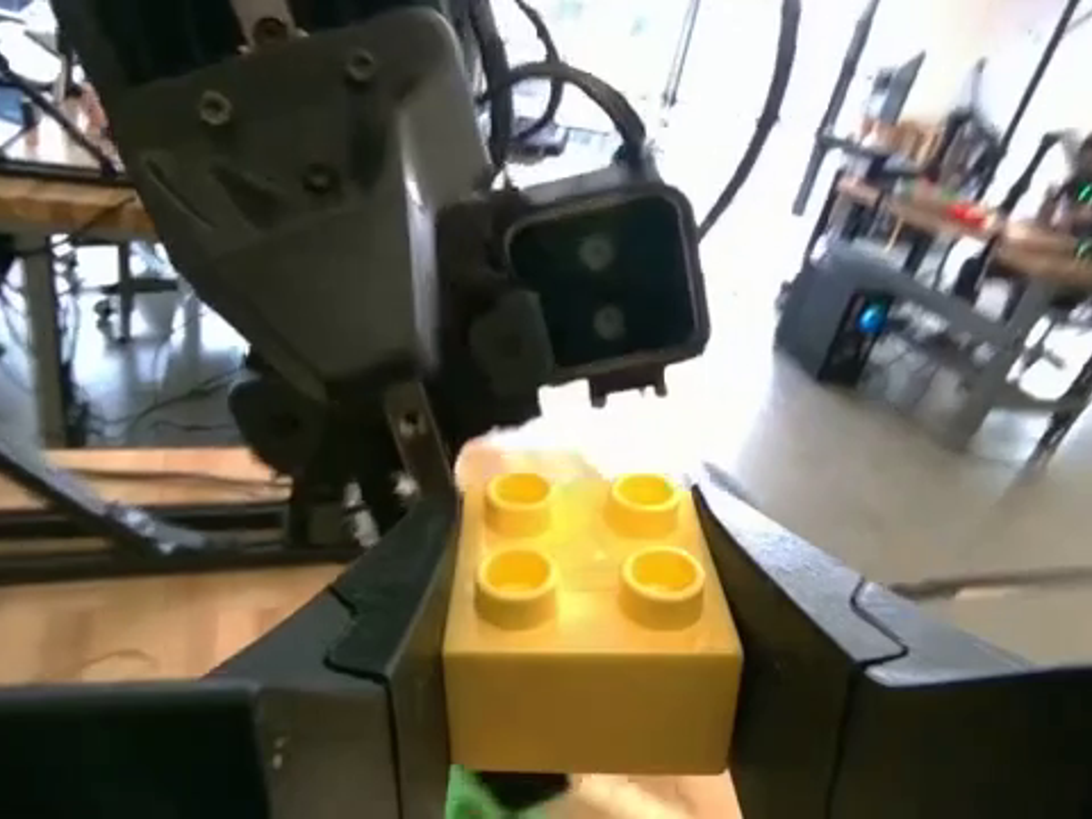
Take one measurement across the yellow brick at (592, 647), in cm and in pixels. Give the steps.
Actual size: about 3.7 cm
Edge pixels: (590, 772), (595, 479)
Size in pixels = sqrt((595 - 590)^2 + (772 - 479)^2) = 293 px
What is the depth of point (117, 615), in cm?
57.1
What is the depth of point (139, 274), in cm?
279.6
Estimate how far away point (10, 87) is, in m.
1.57
